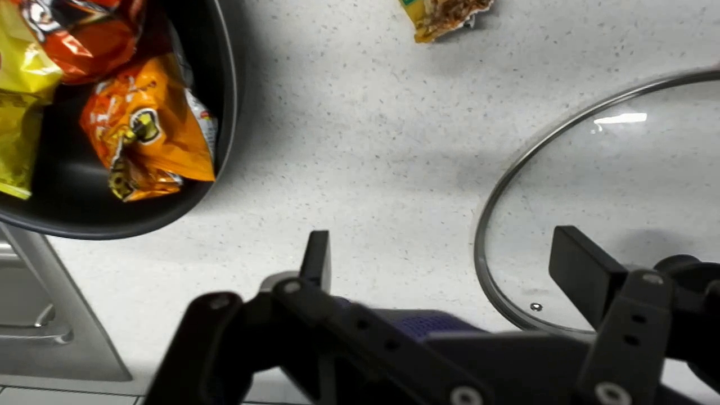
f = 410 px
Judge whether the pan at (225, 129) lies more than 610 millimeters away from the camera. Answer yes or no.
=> no
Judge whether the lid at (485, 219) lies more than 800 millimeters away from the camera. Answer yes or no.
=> no
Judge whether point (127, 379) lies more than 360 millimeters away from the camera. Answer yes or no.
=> yes
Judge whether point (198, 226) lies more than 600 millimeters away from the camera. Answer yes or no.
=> no
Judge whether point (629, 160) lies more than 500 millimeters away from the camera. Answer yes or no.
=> no
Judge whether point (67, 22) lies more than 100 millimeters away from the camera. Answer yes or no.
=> yes
